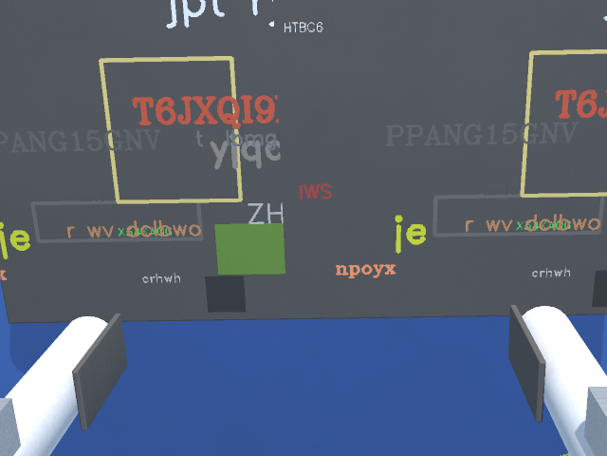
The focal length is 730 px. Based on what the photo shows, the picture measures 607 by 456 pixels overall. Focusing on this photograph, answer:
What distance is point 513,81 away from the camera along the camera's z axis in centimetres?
21.9

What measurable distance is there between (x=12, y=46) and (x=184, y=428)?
0.222 meters

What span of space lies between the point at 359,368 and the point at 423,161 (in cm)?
16.1

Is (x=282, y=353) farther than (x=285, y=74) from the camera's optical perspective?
Yes

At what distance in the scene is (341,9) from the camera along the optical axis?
21.5 centimetres

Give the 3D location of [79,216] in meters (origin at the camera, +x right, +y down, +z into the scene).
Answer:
(-0.073, -0.004, 0.241)

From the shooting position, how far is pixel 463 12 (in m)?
0.214

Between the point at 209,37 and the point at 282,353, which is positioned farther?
the point at 282,353

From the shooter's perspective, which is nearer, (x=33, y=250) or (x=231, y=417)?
(x=33, y=250)

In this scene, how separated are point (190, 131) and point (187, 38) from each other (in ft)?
0.093

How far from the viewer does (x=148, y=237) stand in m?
0.242

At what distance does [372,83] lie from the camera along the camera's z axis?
0.728 ft

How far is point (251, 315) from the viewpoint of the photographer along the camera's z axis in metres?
0.249

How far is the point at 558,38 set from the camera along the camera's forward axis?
0.215 meters

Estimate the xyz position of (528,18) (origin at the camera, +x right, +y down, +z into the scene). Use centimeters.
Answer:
(6.7, -6.2, 21.3)

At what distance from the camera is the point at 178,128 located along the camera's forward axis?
230mm

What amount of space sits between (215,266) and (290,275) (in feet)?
0.083
